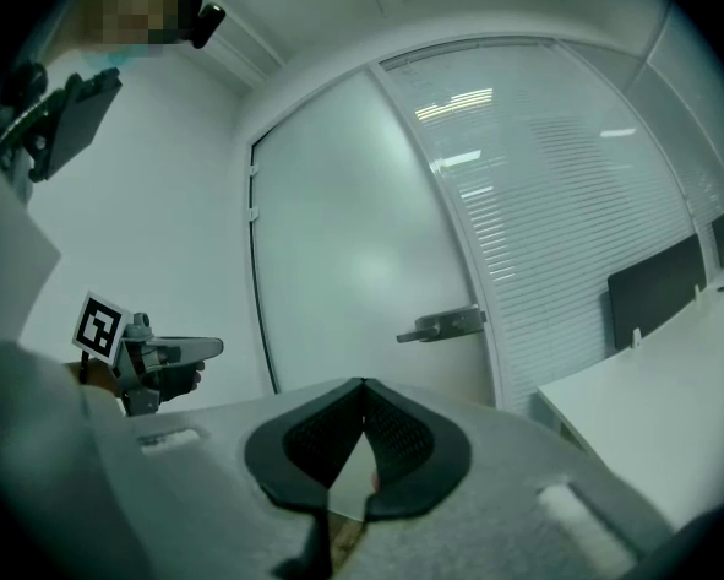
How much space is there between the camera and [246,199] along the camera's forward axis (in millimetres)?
875

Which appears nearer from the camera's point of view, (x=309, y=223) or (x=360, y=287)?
(x=360, y=287)

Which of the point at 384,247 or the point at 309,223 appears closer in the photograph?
the point at 384,247

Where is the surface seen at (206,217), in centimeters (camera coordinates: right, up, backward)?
(-88.9, 40.3, -82.7)

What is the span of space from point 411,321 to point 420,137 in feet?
2.10

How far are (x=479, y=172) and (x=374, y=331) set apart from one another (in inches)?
24.47

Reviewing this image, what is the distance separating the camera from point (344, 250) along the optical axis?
25.07 inches

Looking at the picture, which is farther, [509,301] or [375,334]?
[375,334]

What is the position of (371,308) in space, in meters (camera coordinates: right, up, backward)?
(0.032, -0.060, -0.594)

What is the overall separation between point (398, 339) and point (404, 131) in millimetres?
744

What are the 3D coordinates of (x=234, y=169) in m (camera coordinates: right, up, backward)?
(-0.861, 0.795, -0.957)

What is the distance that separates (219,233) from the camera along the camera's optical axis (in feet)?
2.93

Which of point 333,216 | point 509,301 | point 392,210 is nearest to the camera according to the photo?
point 509,301

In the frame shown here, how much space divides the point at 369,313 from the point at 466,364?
1.105ft

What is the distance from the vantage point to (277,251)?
2.536 feet

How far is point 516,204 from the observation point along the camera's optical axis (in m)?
0.42

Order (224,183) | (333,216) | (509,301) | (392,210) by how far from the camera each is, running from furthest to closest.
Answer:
(224,183), (333,216), (392,210), (509,301)

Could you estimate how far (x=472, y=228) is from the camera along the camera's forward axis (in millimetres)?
470

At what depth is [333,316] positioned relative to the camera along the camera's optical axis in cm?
64.9

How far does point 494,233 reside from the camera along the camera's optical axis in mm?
450

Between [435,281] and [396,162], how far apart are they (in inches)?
17.38

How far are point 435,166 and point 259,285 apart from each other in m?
0.88

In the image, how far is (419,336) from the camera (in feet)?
1.62
